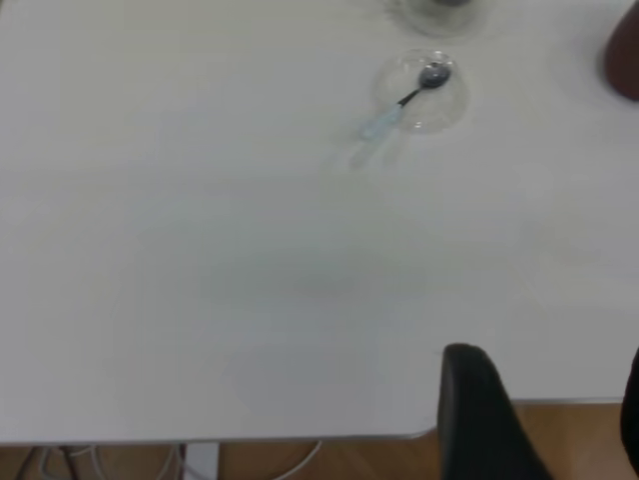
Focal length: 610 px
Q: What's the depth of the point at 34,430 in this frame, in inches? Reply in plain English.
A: That's 17.5 inches.
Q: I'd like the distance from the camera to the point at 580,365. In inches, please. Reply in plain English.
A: 18.6 inches from the camera.
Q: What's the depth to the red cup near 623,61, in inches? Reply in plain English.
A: Somewhere near 22.3 inches.
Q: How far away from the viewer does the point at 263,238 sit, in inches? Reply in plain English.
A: 20.3 inches, roughly.
